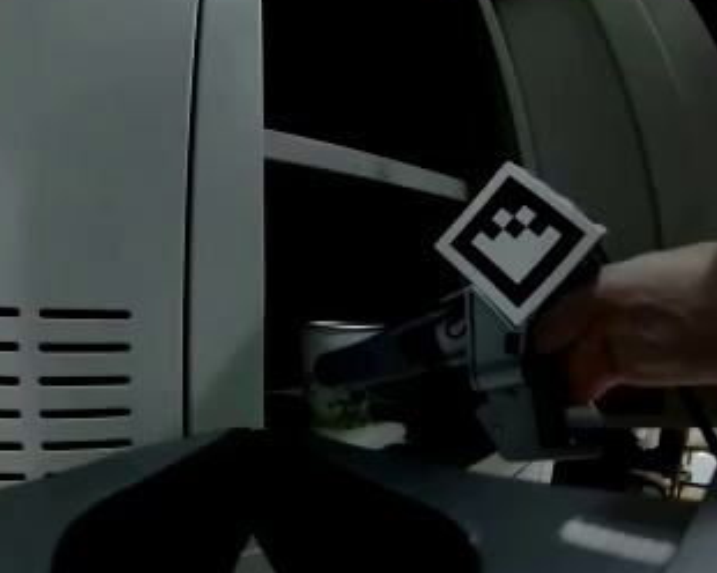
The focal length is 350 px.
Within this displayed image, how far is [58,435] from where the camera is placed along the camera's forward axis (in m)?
0.071

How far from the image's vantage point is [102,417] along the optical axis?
80 millimetres

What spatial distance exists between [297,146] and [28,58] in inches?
5.94

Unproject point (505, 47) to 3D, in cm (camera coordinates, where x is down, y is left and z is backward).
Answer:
(-22.3, -15.6, -30.4)

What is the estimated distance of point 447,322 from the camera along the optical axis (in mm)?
210

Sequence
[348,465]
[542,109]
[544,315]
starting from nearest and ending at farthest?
[348,465] < [544,315] < [542,109]

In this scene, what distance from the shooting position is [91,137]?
0.270ft

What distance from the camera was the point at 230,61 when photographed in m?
0.121

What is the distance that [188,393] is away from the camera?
0.328ft

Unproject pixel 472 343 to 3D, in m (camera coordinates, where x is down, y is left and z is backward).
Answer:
(0.030, -0.062, -0.194)

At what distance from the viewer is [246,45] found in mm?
128

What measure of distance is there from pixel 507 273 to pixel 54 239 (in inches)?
7.94

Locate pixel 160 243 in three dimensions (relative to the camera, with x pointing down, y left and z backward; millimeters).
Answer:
(-13, 61, -97)

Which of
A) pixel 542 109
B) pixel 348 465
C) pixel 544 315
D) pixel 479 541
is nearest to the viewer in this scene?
pixel 479 541

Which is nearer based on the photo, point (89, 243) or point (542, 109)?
point (89, 243)

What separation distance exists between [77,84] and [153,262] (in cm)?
6.9

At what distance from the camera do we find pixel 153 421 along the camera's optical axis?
0.090 m

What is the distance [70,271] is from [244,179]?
70mm

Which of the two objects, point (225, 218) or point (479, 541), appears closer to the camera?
point (479, 541)

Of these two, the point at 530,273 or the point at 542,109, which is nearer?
the point at 530,273

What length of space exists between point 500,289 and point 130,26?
21.0 centimetres

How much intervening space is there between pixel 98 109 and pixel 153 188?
35mm

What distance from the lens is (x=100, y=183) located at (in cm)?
8.4
